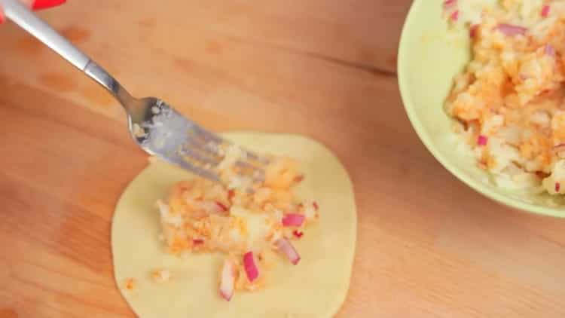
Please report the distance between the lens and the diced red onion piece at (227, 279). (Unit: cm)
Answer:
40.1 cm.
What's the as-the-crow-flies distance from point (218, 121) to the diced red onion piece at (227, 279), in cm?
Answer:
8.6 cm.
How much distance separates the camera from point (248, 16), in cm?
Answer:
49.3 cm.
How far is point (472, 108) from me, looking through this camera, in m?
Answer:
0.392 m.
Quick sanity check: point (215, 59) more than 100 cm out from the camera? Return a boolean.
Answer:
False
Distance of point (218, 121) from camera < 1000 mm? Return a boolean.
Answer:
True
